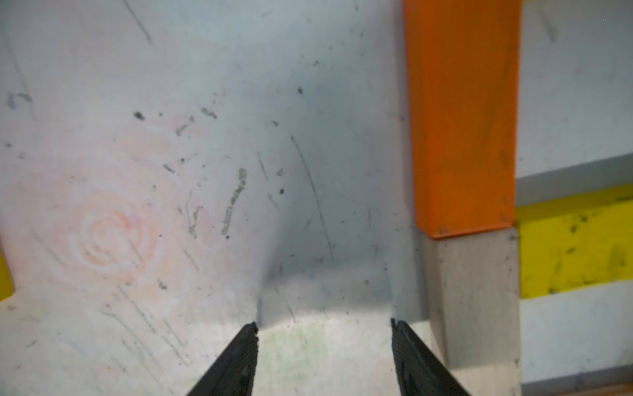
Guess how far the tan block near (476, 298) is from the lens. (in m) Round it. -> Estimated at 0.08 metres.
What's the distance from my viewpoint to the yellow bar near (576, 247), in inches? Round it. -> About 3 inches from the camera.
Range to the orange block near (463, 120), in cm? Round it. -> The depth is 7 centimetres.
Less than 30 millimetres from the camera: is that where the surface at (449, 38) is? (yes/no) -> no
